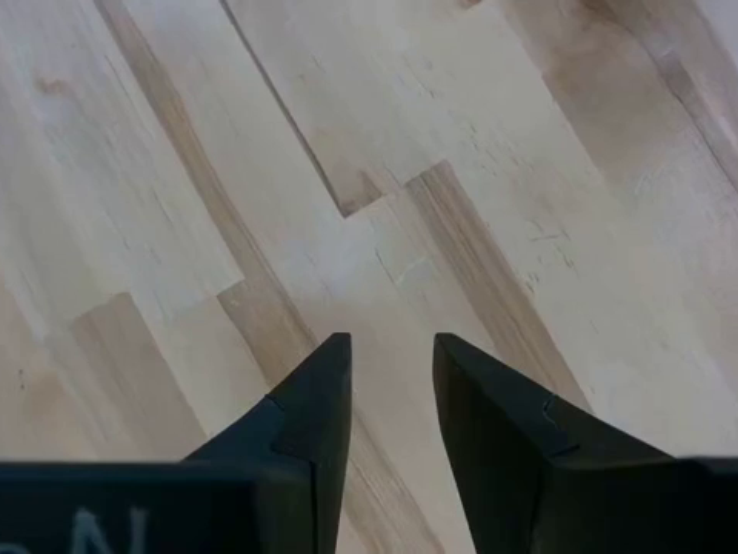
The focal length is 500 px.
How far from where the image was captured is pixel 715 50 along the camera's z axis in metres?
0.18

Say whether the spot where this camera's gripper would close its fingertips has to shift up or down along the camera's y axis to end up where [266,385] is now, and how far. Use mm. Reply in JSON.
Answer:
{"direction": "down", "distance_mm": 23}

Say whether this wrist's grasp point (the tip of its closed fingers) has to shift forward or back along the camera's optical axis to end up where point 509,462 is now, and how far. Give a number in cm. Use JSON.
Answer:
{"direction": "back", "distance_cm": 3.8}

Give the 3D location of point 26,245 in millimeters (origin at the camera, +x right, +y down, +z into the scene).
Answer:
(-137, -13, 197)

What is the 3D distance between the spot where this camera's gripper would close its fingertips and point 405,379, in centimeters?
7.9

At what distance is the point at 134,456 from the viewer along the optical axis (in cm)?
19.3

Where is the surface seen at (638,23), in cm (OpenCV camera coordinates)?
(9.6, -9.1, 18.1)

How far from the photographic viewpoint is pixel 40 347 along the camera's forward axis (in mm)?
196

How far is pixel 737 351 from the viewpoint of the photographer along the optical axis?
17.8cm

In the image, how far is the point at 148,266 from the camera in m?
0.19

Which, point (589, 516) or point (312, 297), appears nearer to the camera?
point (589, 516)

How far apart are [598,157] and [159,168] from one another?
164mm

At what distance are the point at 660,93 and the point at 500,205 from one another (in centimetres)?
6.9

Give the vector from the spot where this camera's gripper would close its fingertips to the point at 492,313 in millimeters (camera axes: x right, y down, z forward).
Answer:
(37, -5, 74)

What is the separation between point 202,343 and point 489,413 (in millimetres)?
141

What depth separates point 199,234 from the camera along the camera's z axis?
0.628 feet

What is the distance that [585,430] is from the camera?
0.223ft

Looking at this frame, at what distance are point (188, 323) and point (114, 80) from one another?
10.0cm

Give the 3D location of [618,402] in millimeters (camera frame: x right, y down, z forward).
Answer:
(89, 45, 180)

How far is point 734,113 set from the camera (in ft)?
0.58

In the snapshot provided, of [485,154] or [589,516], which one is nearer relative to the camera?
[589,516]

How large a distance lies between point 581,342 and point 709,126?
0.289 ft

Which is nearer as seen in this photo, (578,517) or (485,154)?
(578,517)

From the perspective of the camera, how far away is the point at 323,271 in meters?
0.19

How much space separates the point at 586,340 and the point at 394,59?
12.4 centimetres
